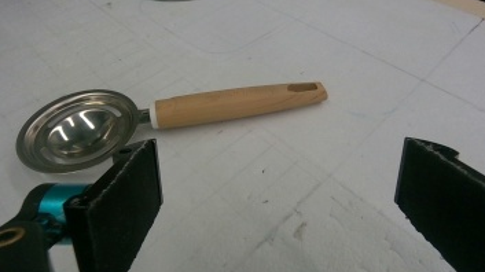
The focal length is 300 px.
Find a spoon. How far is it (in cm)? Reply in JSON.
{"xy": [83, 127], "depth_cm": 19.7}
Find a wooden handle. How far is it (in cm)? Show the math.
Position in the image: (221, 105)
Edge pixels: (155, 115), (325, 90)
Apparent size = √((325 - 155)² + (115 - 90)²) = 172 px
Actual size ≈ 11.8 cm
Distance from the camera = focal length × actual size / apparent size = 300 × 11.8 / 172 = 20.6 cm
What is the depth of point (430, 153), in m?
0.085
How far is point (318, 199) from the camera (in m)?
0.170
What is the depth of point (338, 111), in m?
0.213
